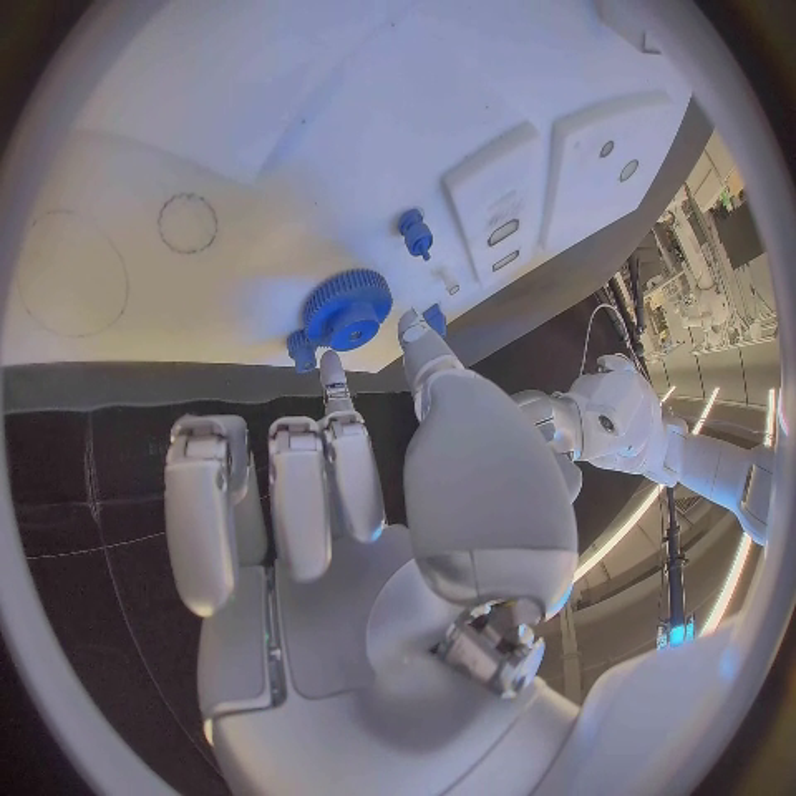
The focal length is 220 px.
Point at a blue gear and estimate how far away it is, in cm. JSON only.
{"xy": [347, 310], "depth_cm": 12.6}
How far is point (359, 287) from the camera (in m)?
0.119
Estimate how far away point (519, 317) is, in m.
0.361
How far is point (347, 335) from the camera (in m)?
0.141
